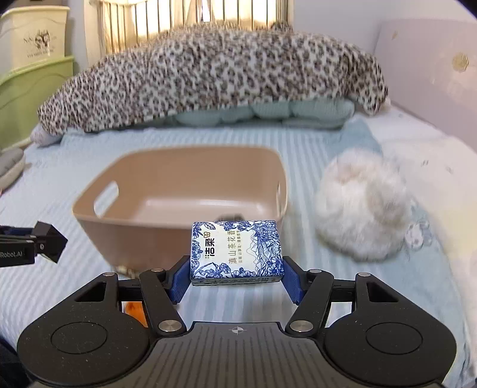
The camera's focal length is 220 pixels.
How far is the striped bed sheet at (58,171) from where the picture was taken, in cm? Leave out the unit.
56.3

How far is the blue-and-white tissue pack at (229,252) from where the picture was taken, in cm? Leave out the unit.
13.3

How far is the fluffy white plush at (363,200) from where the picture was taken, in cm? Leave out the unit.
29.1

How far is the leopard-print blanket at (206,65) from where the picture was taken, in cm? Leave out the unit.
62.7

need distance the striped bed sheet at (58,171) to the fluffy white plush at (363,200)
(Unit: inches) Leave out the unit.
32.9

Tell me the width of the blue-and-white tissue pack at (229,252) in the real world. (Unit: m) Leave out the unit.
0.055

